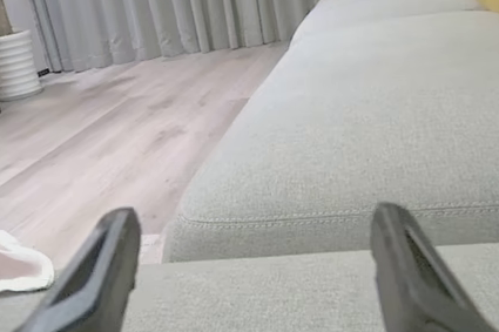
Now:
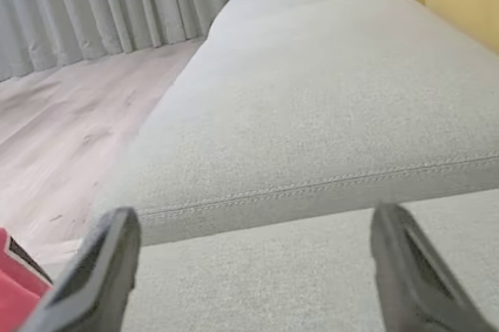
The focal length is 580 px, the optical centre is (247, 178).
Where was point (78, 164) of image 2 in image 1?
[150, 160]
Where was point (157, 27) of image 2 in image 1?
[236, 29]
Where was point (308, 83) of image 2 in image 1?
[405, 102]
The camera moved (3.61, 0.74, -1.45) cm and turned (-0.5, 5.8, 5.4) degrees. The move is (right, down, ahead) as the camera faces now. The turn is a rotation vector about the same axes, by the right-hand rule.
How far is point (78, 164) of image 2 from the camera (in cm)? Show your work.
Match in image 1: (150, 160)
Lens distortion: small
Corrected for the turn = (150, 160) rotated by (0.5, -5.8, -5.4) degrees = (87, 167)
Shift in x = 87 - 78 = 9 px, too small to triangulate
Depth by eye ≈ 185.6 cm
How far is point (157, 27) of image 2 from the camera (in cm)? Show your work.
Match in image 1: (236, 29)
Lens distortion: small
Corrected for the turn = (236, 29) rotated by (0.5, -5.8, -5.4) degrees = (163, 27)
Shift in x = 163 - 157 = 6 px, too small to triangulate
Depth by eye ≈ 367.0 cm
